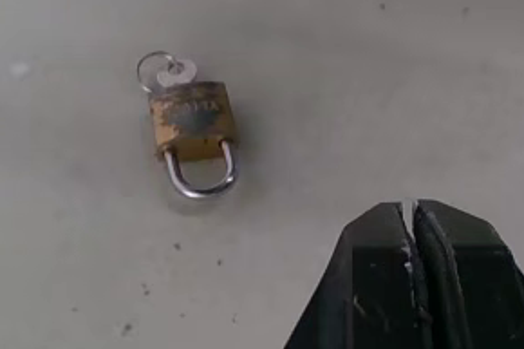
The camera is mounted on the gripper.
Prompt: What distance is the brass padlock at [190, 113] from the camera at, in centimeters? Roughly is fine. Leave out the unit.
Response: 20

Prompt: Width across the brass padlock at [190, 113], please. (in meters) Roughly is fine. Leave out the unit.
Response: 0.02

